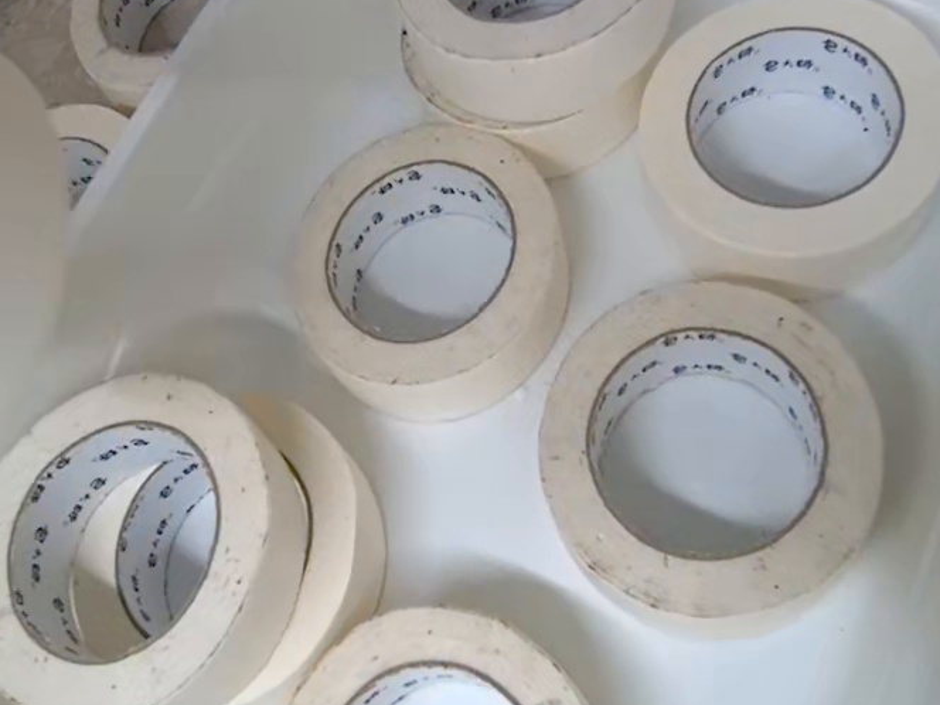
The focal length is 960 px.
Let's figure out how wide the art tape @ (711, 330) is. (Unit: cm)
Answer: Probably around 11.6 centimetres.
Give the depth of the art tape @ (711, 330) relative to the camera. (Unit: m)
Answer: Somewhere near 0.348 metres.
